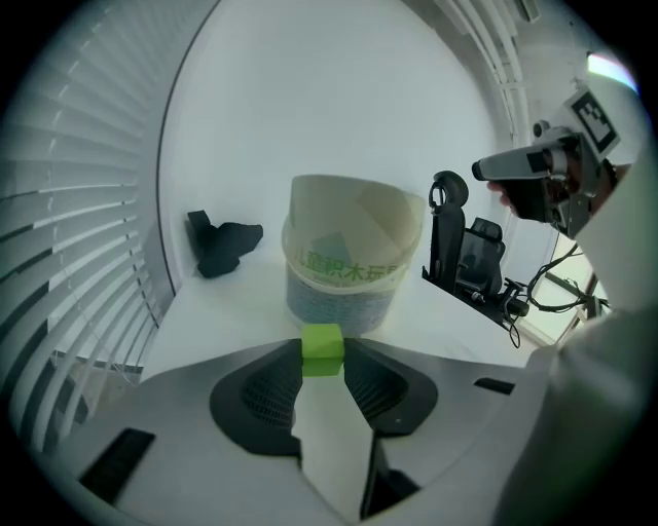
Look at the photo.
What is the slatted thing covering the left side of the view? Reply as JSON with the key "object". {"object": "window blinds"}
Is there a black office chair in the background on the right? Yes, there is a black office chair in the background on the right.
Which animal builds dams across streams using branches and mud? The beaver
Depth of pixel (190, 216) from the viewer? 24.2 cm.
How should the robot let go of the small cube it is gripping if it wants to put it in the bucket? Move the cube over the bucket's open top, lower it a little, and then open the jaws gently.
